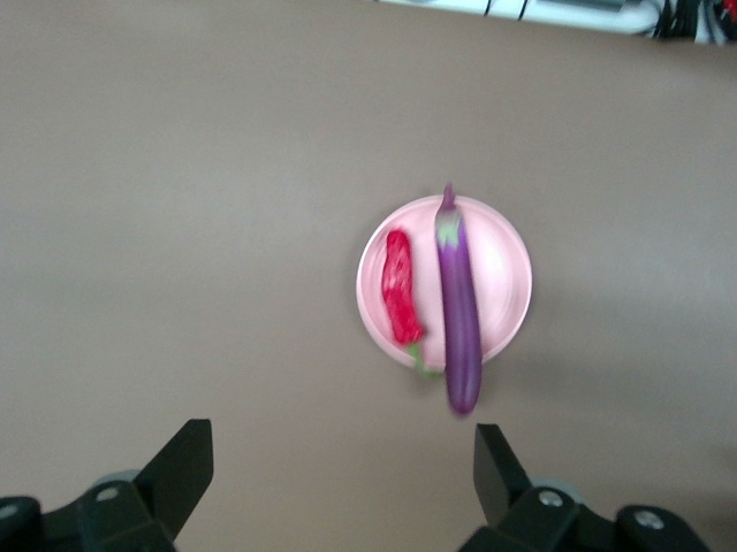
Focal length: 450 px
I'd like the distance from the camera to point column 545, row 83. Answer: 51.9 centimetres
How far is point column 350, row 369 from where the picture was taken? Answer: 55.7 centimetres
Estimate the camera's range to point column 704, row 332. Answer: 52.0 centimetres
Judging from the image, how far is point column 448, row 110 from point column 545, row 83? Answer: 11.6 centimetres
Depth of point column 493, row 254 from the viewer? Answer: 52.6 centimetres
